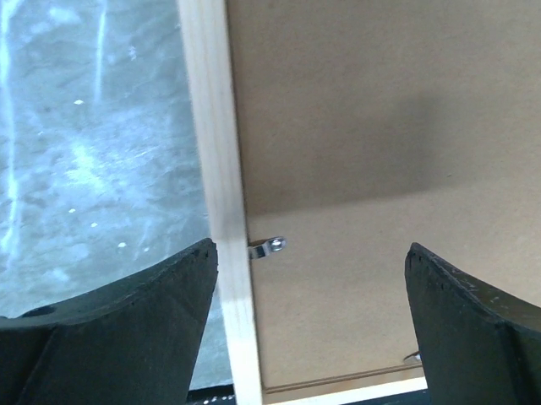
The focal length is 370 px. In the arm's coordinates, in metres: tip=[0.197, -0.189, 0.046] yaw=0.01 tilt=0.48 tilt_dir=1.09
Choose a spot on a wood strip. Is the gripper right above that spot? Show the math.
Wood strip: pixel (204, 16)
Where the gripper would land: (296, 204)
Error right in the picture ≈ -0.032 m
Error up in the picture ≈ 0.084 m
Picture right, in the arm's axes = (cos(yaw), sin(yaw)) = (cos(0.01), sin(0.01)) = (1.000, 0.010)
Picture up, in the arm's axes = (-sin(yaw), cos(yaw)) = (-0.010, 1.000)
Move = error right × picture right + error up × picture up = -0.032 × (1.000, 0.010) + 0.084 × (-0.010, 1.000) = (-0.033, 0.084) m
Target = tip + move = (0.197, -0.189) + (-0.033, 0.084) = (0.164, -0.105) m
Distance to move = √((-0.033)² + 0.084²) = 0.090 m
Lined up (within 0.02 m)? 0.090 ≥ 0.02, so no
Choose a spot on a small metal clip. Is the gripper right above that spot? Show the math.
Small metal clip: pixel (268, 248)
Where the gripper would land: (296, 204)
Error right in the picture ≈ -0.015 m
Error up in the picture ≈ -0.024 m
Picture right, in the arm's axes = (cos(yaw), sin(yaw)) = (cos(0.01), sin(0.01)) = (1.000, 0.010)
Picture up, in the arm's axes = (-sin(yaw), cos(yaw)) = (-0.010, 1.000)
Move = error right × picture right + error up × picture up = -0.015 × (1.000, 0.010) + (-0.024) × (-0.010, 1.000) = (-0.015, -0.024) m
Target = tip + move = (0.197, -0.189) + (-0.015, -0.024) = (0.182, -0.213) m
Distance to move = √((-0.015)² + (-0.024)²) = 0.028 m
Lined up (within 0.02 m)? 0.028 ≥ 0.02, so no
